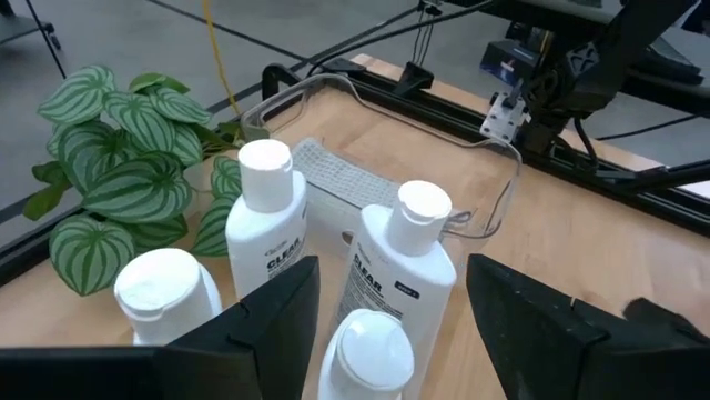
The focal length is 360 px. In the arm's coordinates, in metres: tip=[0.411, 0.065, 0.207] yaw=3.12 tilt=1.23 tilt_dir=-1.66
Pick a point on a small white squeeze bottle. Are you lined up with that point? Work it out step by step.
Small white squeeze bottle: at (368, 360)
Spot straight below the gripper: (374, 312)
Offset right in the image ≈ -0.002 m
Offset up in the image ≈ -0.017 m
Image right, in the arm's axes = (cos(yaw), sin(yaw)) = (cos(3.12), sin(3.12)) = (-1.000, 0.022)
Image up, in the arm's axes = (-sin(yaw), cos(yaw)) = (-0.022, -1.000)
Move = offset right * image right + offset up * image up = -0.002 * (-1.000, 0.022) + (-0.017) * (-0.022, -1.000) = (0.002, 0.017) m
Goal = tip + move = (0.411, 0.065) + (0.002, 0.017) = (0.413, 0.082) m
Length of the move = sqrt(0.002^2 + 0.017^2) = 0.017 m
Lined up (within 0.02 m)? 0.017 < 0.02, so yes
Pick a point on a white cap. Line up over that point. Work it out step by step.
White cap: at (264, 155)
Spot straight below the gripper: (374, 312)
Offset right in the image ≈ -0.054 m
Offset up in the image ≈ 0.082 m
Image right, in the arm's axes = (cos(yaw), sin(yaw)) = (cos(3.12), sin(3.12)) = (-1.000, 0.022)
Image up, in the arm's axes = (-sin(yaw), cos(yaw)) = (-0.022, -1.000)
Move = offset right * image right + offset up * image up = -0.054 * (-1.000, 0.022) + 0.082 * (-0.022, -1.000) = (0.052, -0.083) m
Goal = tip + move = (0.411, 0.065) + (0.052, -0.083) = (0.463, -0.018) m
Length of the move = sqrt(0.052^2 + (-0.083)^2) = 0.098 m
Lined up before moving (within 0.02 m)? 0.098 >= 0.02, so no
